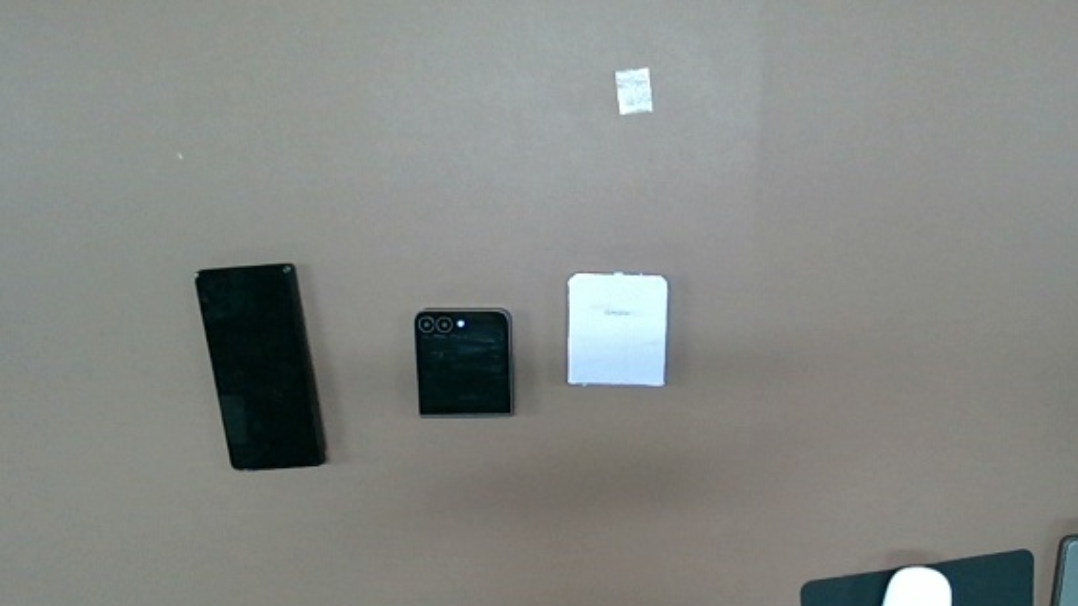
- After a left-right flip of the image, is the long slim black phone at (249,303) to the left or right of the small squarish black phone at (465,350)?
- right
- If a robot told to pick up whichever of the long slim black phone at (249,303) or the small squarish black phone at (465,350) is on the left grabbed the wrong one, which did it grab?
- the small squarish black phone
